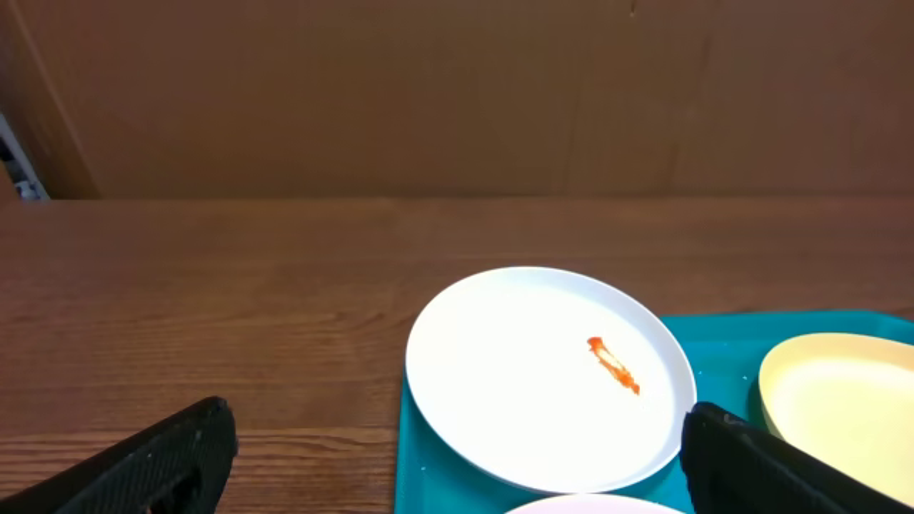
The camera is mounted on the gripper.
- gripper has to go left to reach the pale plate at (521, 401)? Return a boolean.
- False
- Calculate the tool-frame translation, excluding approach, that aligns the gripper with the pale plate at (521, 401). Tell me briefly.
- Move 1.6 inches right and 5.8 inches down.
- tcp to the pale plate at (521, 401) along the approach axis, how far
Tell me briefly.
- Around 6.4 inches forward.
